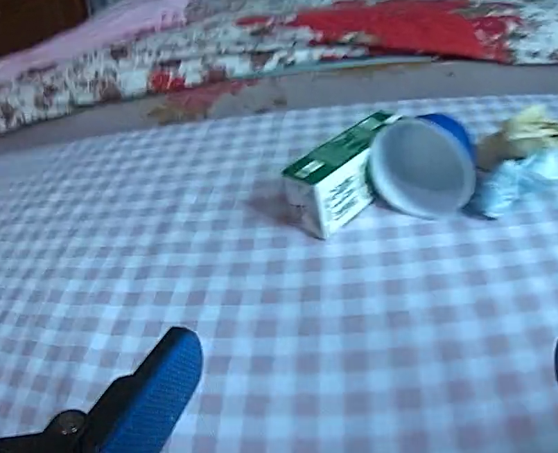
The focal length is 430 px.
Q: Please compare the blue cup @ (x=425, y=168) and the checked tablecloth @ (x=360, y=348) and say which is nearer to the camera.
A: Looks like the checked tablecloth.
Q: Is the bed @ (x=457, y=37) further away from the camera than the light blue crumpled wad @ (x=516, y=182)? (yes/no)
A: yes
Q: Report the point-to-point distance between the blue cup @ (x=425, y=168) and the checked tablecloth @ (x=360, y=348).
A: Around 15.2 cm.
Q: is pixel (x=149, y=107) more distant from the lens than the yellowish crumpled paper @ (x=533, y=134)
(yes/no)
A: yes
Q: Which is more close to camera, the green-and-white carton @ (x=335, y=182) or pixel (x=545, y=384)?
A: The closer one is pixel (x=545, y=384).
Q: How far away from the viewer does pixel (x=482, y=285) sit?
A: I'd estimate 26.0 cm.
